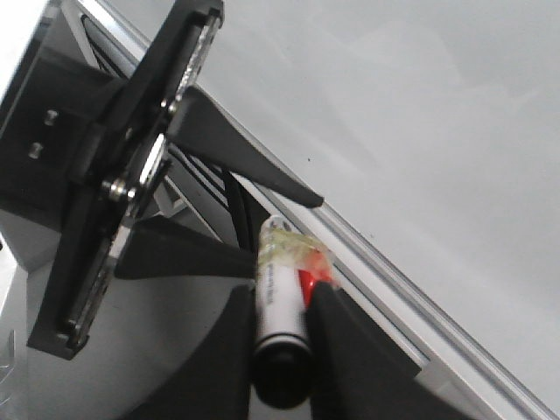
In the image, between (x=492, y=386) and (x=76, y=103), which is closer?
(x=76, y=103)

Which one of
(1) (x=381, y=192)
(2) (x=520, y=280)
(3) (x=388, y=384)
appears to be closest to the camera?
(3) (x=388, y=384)

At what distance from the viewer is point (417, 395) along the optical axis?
2.58 inches

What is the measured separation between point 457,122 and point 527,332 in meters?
0.12

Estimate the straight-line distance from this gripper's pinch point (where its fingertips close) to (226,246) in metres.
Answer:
0.08

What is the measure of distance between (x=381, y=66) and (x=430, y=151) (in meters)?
0.05

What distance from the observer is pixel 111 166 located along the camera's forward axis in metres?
0.16

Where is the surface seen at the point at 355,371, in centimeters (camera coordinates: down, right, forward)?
(2.9, 1.2, 7.3)

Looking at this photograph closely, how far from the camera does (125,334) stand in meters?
1.22

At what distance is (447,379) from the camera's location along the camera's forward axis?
0.34 metres

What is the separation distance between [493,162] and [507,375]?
0.16m

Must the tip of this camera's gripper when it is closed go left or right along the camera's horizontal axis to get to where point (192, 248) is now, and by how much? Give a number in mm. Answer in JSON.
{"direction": "left", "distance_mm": 39}

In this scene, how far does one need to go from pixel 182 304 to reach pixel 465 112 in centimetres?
118.7

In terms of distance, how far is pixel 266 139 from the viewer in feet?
1.17

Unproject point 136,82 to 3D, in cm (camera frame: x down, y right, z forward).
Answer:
(-4.6, -5.7, 16.7)

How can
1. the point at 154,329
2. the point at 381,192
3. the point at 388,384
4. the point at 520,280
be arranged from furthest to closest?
the point at 154,329
the point at 381,192
the point at 520,280
the point at 388,384

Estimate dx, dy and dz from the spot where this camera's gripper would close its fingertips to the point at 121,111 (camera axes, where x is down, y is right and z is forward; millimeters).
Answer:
(-65, -61, 43)

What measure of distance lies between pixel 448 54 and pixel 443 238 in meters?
0.11

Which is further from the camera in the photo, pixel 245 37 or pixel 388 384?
pixel 245 37

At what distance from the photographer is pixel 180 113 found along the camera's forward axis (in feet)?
0.57

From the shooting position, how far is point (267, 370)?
86 millimetres

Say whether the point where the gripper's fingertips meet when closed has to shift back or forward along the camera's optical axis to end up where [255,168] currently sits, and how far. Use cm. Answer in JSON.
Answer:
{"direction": "forward", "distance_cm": 6.4}

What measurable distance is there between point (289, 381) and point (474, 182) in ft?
0.51

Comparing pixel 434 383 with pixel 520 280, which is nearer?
pixel 520 280

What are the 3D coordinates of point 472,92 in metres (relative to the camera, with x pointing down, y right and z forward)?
(-0.045, 0.079, 0.181)

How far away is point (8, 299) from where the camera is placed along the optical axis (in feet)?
1.39

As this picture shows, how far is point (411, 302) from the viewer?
0.31 meters
